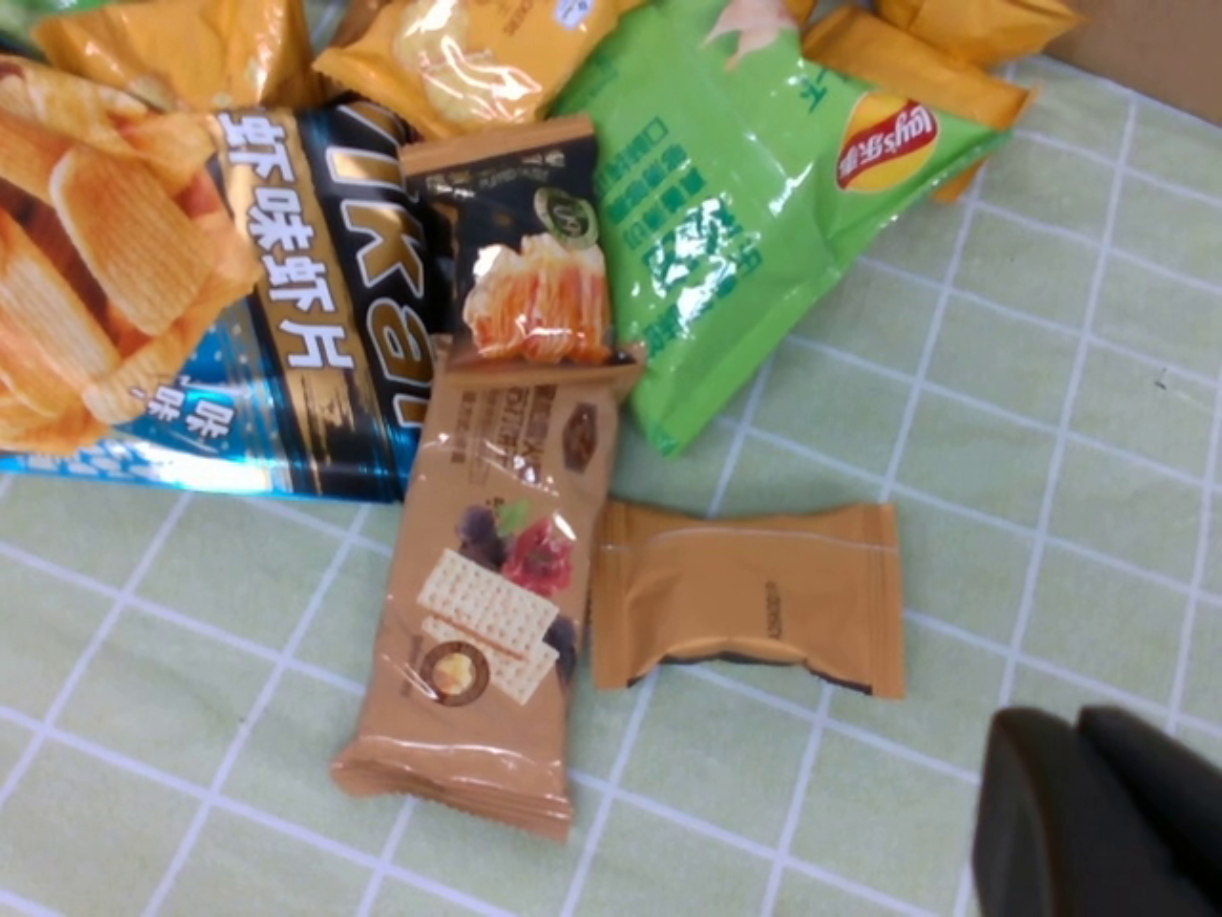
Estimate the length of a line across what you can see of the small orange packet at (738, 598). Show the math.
Real size ≈ 8.5 cm
Edges: (590, 595), (902, 602)
Size in pixels = √((902 − 590)² + (602 − 595)²) = 312 px
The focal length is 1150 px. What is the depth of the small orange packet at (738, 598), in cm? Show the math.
Depth = focal length × real size ÷ size in pixels = 1150 × 8.5 ÷ 312 = 31.3 cm
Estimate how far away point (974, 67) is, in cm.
40.1
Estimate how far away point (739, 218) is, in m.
0.319
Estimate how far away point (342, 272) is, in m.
0.323
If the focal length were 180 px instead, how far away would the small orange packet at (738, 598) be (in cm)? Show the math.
Depth = focal length × real size ÷ size in pixels = 180 × 8.5 ÷ 312 = 4.9 cm
